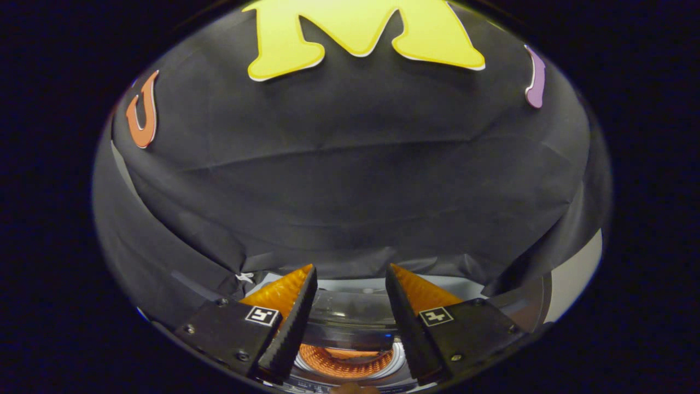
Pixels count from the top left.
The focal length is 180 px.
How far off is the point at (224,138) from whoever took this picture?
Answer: 274 millimeters
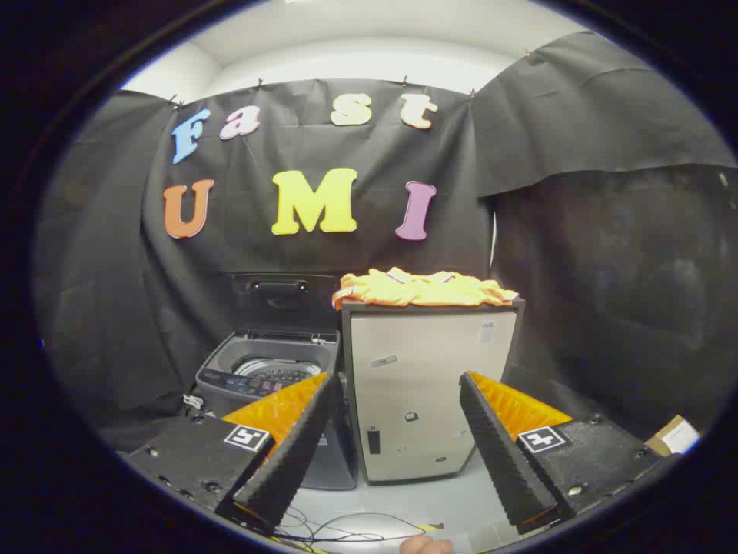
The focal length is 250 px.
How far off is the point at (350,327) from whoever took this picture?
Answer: 463 millimeters
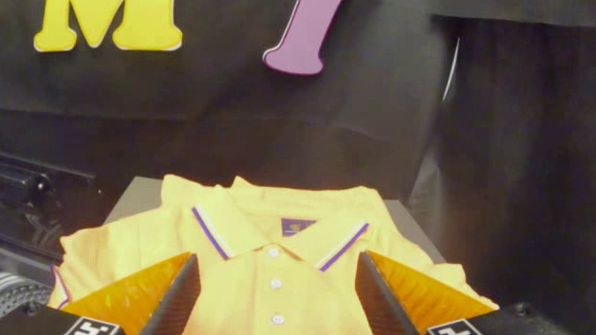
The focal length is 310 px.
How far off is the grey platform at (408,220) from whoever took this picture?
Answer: 365 millimeters
